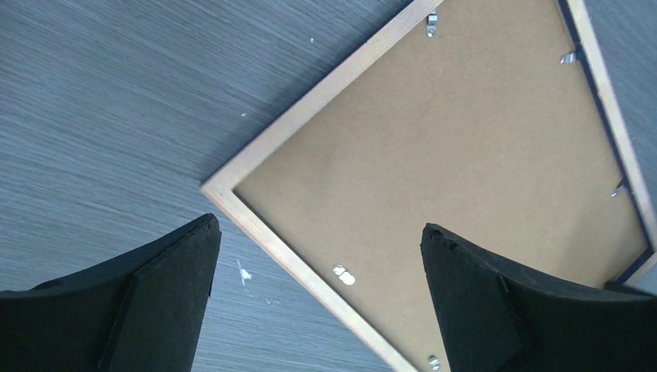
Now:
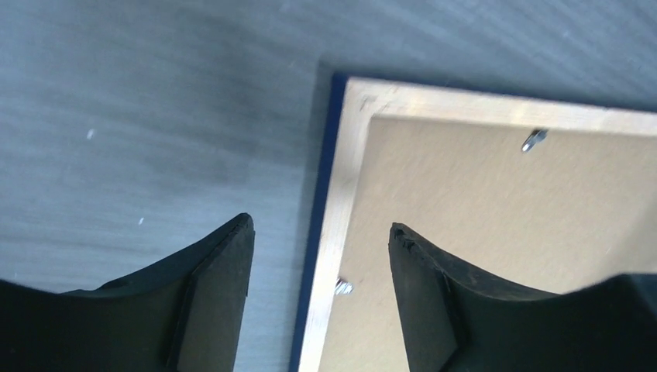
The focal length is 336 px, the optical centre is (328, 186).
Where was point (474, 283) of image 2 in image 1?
on the gripper
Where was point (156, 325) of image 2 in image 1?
on the gripper
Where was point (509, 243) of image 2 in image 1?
[494, 238]
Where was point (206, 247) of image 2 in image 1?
on the gripper
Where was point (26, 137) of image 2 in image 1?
[212, 112]
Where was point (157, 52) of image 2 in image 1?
[288, 74]
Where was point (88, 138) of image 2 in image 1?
[241, 117]
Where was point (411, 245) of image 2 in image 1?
on the gripper
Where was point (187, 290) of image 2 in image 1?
on the gripper
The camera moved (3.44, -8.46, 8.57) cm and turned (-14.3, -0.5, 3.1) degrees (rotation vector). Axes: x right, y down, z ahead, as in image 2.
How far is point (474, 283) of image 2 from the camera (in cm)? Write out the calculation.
Match in image 1: it moves with the camera, so can't triangulate
Depth by eye: about 7.8 cm
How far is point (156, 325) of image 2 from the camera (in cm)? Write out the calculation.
Match in image 1: it moves with the camera, so can't triangulate
Depth by eye: about 6.5 cm
